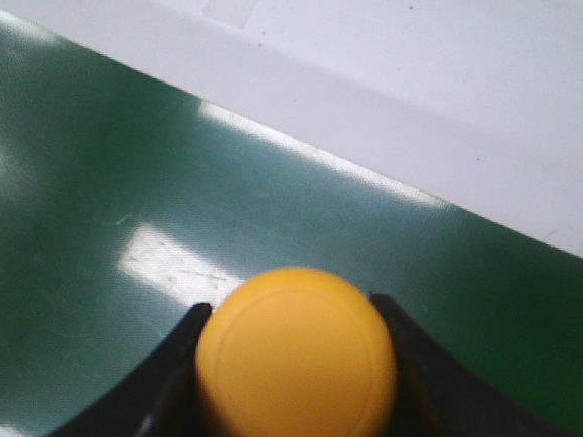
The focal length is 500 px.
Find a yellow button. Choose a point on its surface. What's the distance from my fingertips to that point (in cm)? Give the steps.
Where the fingertips would meet: at (299, 338), depth ≈ 11.7 cm
Yellow button: at (295, 363), depth ≈ 9.0 cm
Ahead = object depth − fingertip depth = 9.0 − 11.7 = -2.7 cm
Right of the fingertips ≈ -0.1 cm
Down from the fingertips ≈ -0.3 cm
Total distance = √(ahead² + right² + down²) = √((-2.7)² + (-0.1)² + (-0.3)²) = 2.7 cm
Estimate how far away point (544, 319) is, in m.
0.173
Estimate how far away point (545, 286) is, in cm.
17.6
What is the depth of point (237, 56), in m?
0.309
